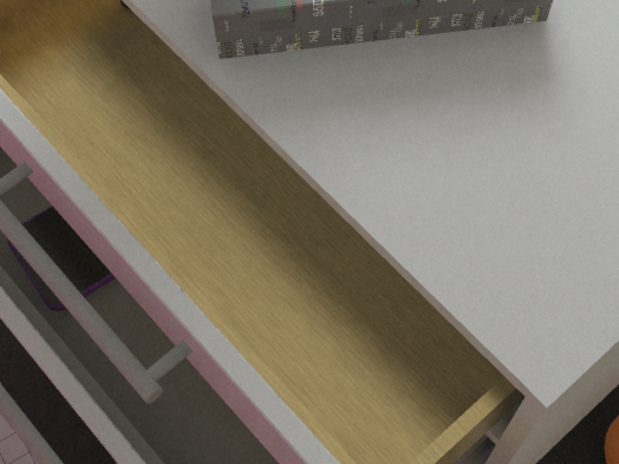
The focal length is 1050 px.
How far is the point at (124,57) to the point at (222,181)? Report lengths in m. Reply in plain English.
approx 0.11 m
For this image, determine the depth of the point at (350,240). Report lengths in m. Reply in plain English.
Somewhere near 0.62 m.
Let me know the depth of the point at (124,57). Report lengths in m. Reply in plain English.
About 0.68 m.
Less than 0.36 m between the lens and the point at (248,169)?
No.
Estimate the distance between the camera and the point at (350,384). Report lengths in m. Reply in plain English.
Approximately 0.59 m.
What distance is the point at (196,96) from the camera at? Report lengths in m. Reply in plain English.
0.67 m.
